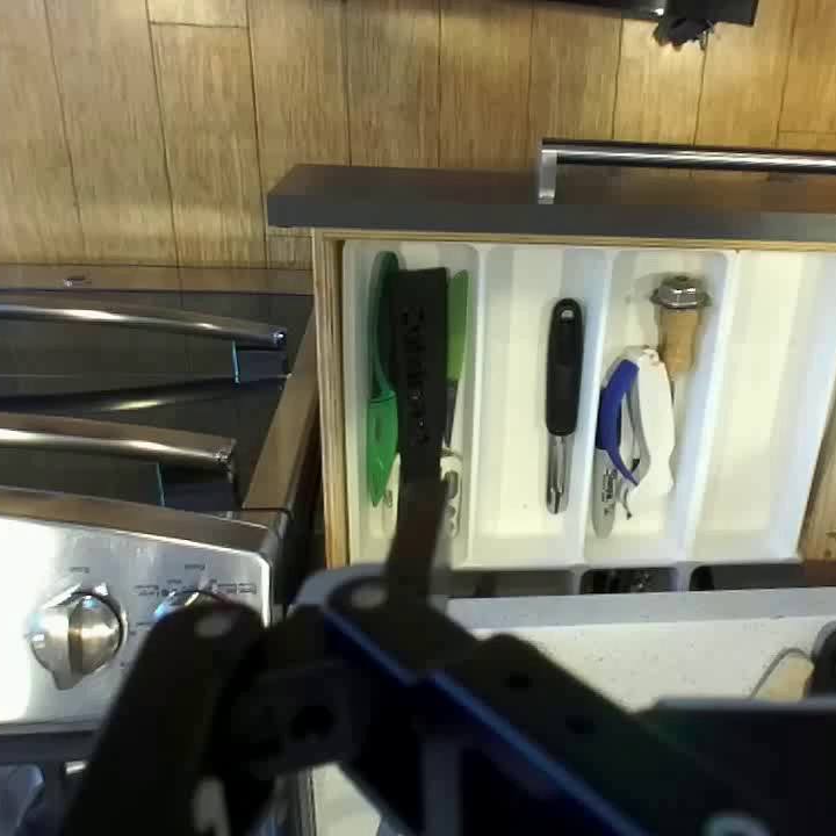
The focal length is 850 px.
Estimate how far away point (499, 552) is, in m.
0.753
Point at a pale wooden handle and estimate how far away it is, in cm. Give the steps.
Pixel: (677, 321)
Opposite edges: (679, 309), (679, 376)
Apparent size = 376 − 309 = 67 px
True size ≈ 5.5 cm
Distance = focal length × true size / apparent size = 850 × 5.5 / 67 = 69.8 cm
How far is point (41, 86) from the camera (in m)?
0.826
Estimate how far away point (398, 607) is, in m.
0.114
